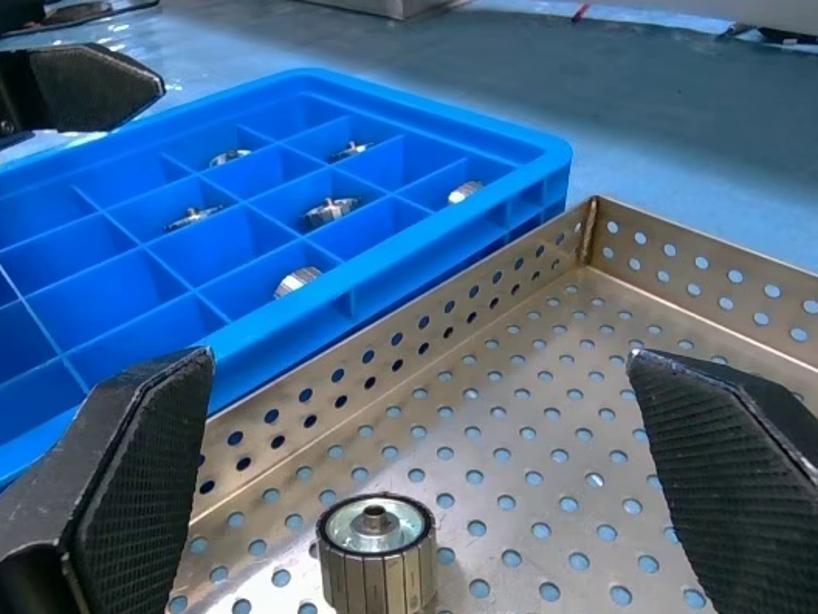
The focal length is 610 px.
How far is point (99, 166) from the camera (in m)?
0.356
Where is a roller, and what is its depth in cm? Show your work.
Pixel: (374, 555)
Endpoints: (320, 562), (436, 554)
Size in pixels = sqrt((436 - 320)^2 + (562 - 554)^2) = 116 px
Real size: about 3.3 cm
Distance = focal length * real size / size in pixels = 610 * 3.3 / 116 = 17.4 cm
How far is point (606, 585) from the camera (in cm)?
18.5
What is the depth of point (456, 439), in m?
0.234
